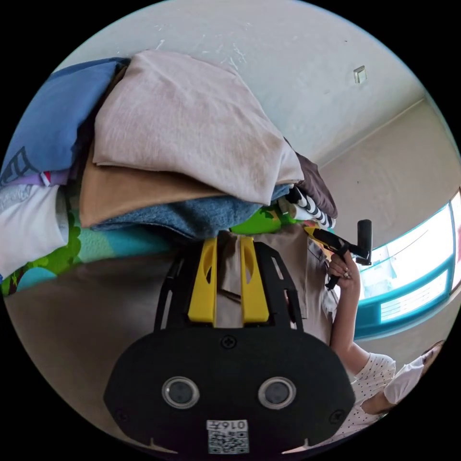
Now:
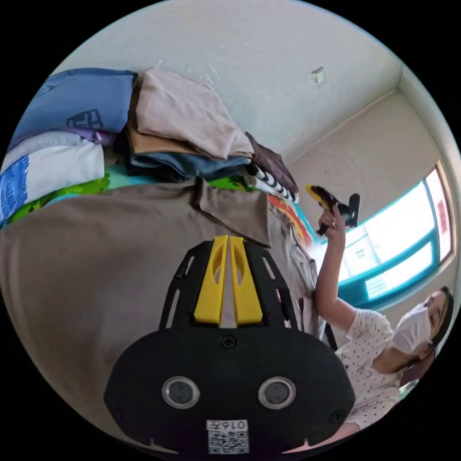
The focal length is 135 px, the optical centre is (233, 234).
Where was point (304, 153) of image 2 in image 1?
[335, 159]
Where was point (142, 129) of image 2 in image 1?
[98, 159]
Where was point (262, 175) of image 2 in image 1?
[304, 203]
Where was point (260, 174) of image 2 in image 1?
[302, 202]
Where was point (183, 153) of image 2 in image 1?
[189, 201]
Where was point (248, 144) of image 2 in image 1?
[297, 167]
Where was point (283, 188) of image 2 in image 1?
[322, 213]
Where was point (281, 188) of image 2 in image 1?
[320, 215]
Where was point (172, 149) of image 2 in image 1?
[165, 199]
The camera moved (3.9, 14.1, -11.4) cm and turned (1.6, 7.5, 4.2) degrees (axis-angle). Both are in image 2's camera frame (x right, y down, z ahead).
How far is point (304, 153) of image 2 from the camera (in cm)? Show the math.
Same point in image 1: (335, 159)
Lens distortion: too large to triangulate
Estimated depth ≈ 146.8 cm
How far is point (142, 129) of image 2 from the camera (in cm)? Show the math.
Same point in image 1: (98, 159)
Lens distortion: too large to triangulate
Estimated depth ≈ 16.9 cm
